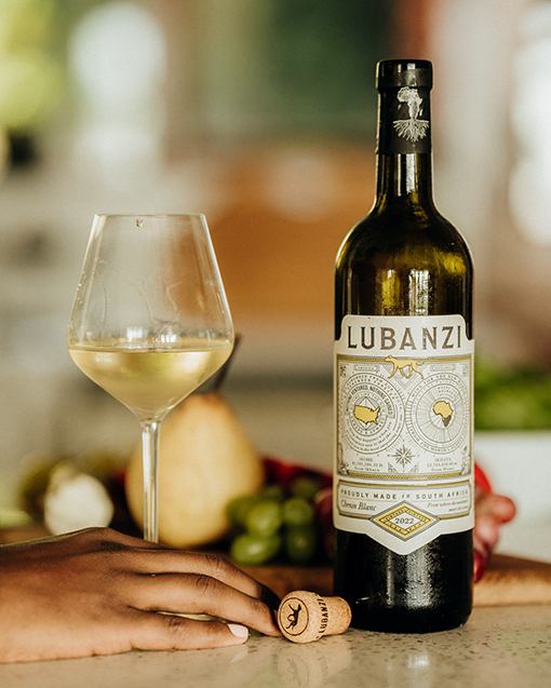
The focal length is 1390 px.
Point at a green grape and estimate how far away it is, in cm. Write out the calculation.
Position in the image: (254, 549)
Opposite edges: (230, 552), (280, 545)
Size in the image = sqrt((280 - 230)**2 + (552 - 545)**2) = 50 px
Physical size ~ 3.0 cm
Distance = focal length * physical size / size in the image = 1390 * 3.0 / 50 = 83.4 cm
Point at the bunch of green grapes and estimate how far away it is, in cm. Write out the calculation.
Position in the image: (276, 524)
Opposite edges: (230, 550), (319, 487)
Size in the image = sqrt((319 - 230)**2 + (550 - 487)**2) = 109 px
Physical size ~ 6.5 cm
Distance = focal length * physical size / size in the image = 1390 * 6.5 / 109 = 82.9 cm
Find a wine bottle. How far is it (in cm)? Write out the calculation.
Position in the image: (406, 388)
Opposite edges: (398, 59), (406, 630)
Size in the image = sqrt((406 - 398)**2 + (630 - 59)**2) = 571 px
Physical size ~ 29.8 cm
Distance = focal length * physical size / size in the image = 1390 * 29.8 / 571 = 72.5 cm
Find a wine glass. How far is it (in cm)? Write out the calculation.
Position in the image: (151, 321)
Opposite edges: (148, 538), (151, 217)
Size in the image = sqrt((151 - 148)**2 + (538 - 217)**2) = 321 px
Physical size ~ 17.4 cm
Distance = focal length * physical size / size in the image = 1390 * 17.4 / 321 = 75.3 cm
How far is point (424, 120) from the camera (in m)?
0.735
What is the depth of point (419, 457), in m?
0.720
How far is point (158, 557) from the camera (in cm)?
70.9
